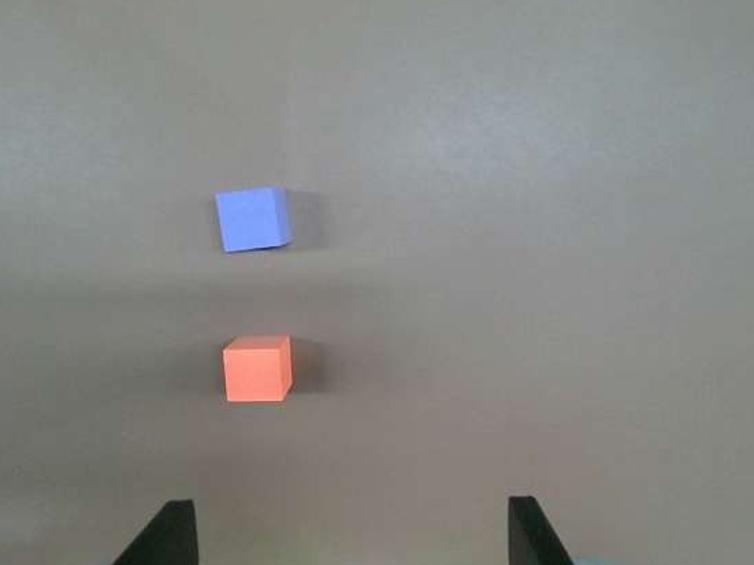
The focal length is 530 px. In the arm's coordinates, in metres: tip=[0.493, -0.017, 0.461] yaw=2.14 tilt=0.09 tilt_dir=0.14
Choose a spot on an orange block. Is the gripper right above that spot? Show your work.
Orange block: at (257, 372)
Going straight down, the gripper lands at: (389, 286)
Gap right in the picture ≈ -0.143 m
Gap up in the picture ≈ -0.085 m
Picture right, in the arm's axes = (cos(yaw), sin(yaw)) = (cos(2.14), sin(2.14)) = (-0.539, 0.842)
Picture up, in the arm's axes = (-sin(yaw), cos(yaw)) = (-0.842, -0.539)
Move = gap right · picture right + gap up · picture up = -0.143 · (-0.539, 0.842) + (-0.085) · (-0.842, -0.539) = (0.149, -0.075) m
Goal = tip + move = (0.493, -0.017) + (0.149, -0.075) = (0.642, -0.092) m
Distance to move = √(0.149² + (-0.075)²) = 0.167 m
Lined up (within 0.02 m)? 0.167 ≥ 0.02, so no
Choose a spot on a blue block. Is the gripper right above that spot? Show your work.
Blue block: at (255, 222)
Going straight down, the gripper lands at: (389, 286)
Gap right in the picture ≈ -0.136 m
Gap up in the picture ≈ 0.077 m
Picture right, in the arm's axes = (cos(yaw), sin(yaw)) = (cos(2.14), sin(2.14)) = (-0.539, 0.842)
Picture up, in the arm's axes = (-sin(yaw), cos(yaw)) = (-0.842, -0.539)
Move = gap right · picture right + gap up · picture up = -0.136 · (-0.539, 0.842) + 0.077 · (-0.842, -0.539) = (0.008, -0.156) m
Goal = tip + move = (0.493, -0.017) + (0.008, -0.156) = (0.501, -0.173) m
Distance to move = √(0.008² + (-0.156)²) = 0.156 m
Lined up (within 0.02 m)? 0.156 ≥ 0.02, so no
